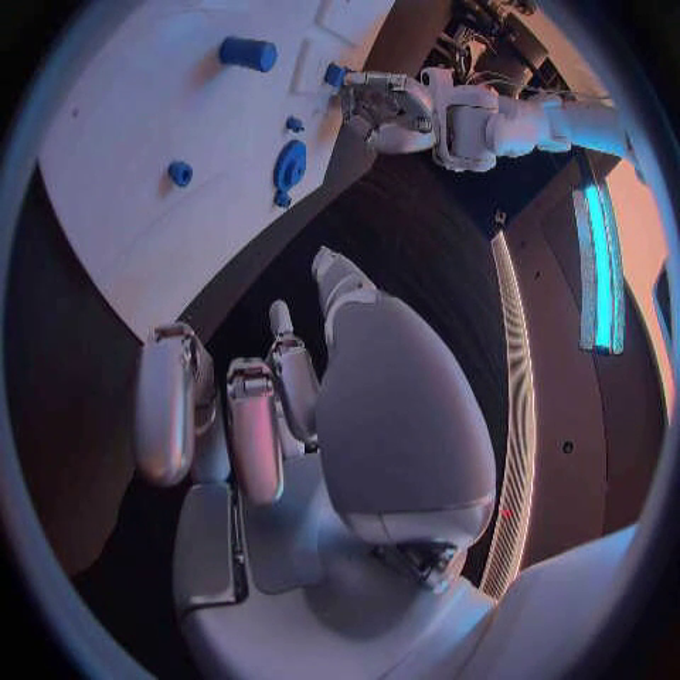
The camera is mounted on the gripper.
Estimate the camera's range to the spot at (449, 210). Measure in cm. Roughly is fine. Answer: About 172 centimeters.
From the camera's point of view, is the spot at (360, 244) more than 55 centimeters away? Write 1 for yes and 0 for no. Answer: 1
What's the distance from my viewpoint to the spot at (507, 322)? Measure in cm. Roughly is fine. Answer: Looks like 134 centimeters.
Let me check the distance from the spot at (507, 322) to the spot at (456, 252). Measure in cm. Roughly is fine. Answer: Around 72 centimeters.
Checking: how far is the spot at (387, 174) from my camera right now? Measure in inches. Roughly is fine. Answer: The depth is 60 inches.
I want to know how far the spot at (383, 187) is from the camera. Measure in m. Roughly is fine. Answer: Its depth is about 1.40 meters.
